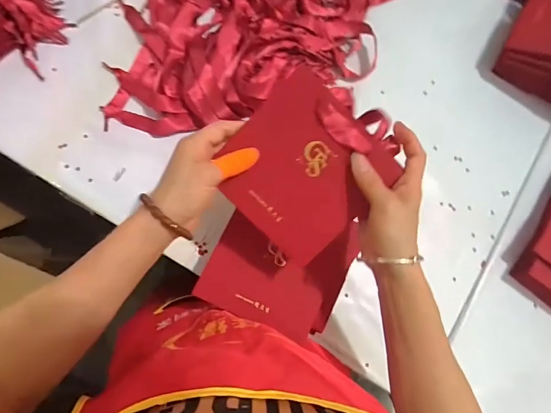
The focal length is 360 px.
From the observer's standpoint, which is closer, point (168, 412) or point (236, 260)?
point (168, 412)

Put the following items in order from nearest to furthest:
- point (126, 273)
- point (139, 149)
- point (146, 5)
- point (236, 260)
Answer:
point (126, 273), point (236, 260), point (139, 149), point (146, 5)

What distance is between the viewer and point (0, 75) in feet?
1.63

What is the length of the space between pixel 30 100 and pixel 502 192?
68.3 cm

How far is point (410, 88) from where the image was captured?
21.85 inches

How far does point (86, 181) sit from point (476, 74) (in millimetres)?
597

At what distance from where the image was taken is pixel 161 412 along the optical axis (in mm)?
179

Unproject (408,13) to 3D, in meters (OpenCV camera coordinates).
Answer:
(0.208, -0.302, 0.572)

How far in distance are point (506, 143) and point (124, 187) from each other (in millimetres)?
564

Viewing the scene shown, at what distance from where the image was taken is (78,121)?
0.49m

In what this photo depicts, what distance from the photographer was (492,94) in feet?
1.84

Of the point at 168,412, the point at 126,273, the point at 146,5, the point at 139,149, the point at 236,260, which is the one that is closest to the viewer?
the point at 168,412

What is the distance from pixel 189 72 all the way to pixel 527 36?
0.49 meters

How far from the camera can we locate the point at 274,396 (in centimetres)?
19.2

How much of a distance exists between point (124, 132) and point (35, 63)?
6.35 inches

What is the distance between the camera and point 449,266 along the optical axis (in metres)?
0.51

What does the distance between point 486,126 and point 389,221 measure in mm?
355

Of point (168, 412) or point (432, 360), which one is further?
point (432, 360)

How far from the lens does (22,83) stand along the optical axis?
1.636 ft

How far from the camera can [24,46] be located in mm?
503

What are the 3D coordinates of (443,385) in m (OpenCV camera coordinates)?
(0.147, 0.156, 0.310)

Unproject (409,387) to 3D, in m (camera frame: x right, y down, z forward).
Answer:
(0.121, 0.164, 0.320)

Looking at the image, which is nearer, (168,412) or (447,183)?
(168,412)
